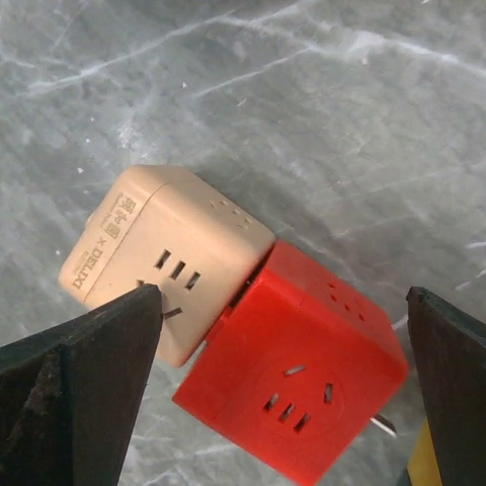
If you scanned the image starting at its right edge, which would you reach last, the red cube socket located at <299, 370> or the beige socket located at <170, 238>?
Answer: the beige socket
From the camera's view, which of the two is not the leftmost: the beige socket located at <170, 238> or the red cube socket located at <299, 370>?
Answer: the red cube socket
